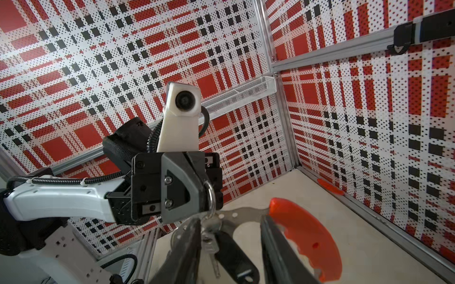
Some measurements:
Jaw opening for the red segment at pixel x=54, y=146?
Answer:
69 millimeters
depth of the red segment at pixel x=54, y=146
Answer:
580 millimeters
